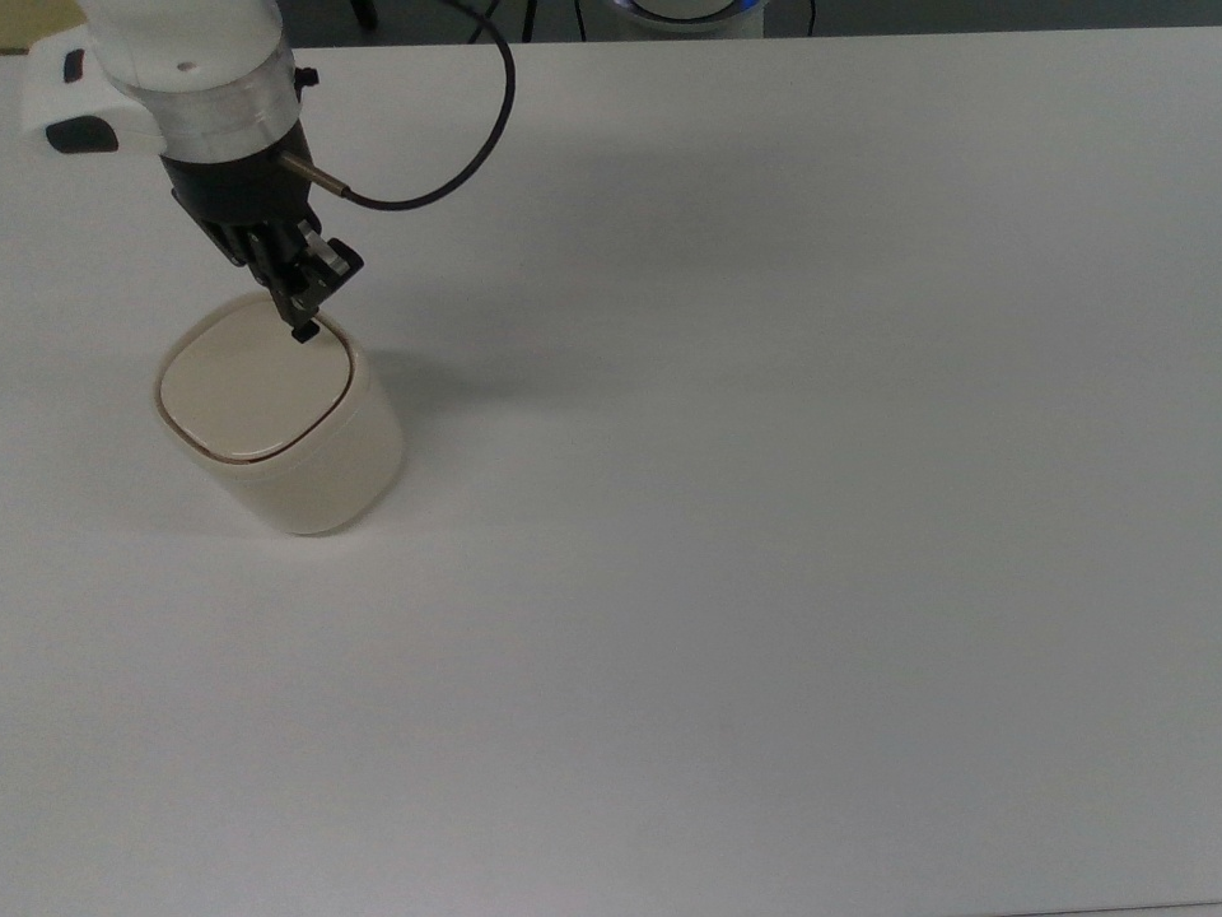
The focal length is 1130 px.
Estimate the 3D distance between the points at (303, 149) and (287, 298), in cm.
13.0
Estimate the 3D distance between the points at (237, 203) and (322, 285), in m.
0.070
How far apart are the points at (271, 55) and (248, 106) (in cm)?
2.7
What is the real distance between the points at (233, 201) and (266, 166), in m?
0.028
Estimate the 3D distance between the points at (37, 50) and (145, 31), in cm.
10.4
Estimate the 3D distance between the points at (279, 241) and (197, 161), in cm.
7.3
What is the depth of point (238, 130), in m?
0.562
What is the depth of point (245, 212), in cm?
61.5
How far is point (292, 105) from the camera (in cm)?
58.4
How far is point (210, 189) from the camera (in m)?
0.598
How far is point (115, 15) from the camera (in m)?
0.495
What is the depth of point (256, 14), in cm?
53.7
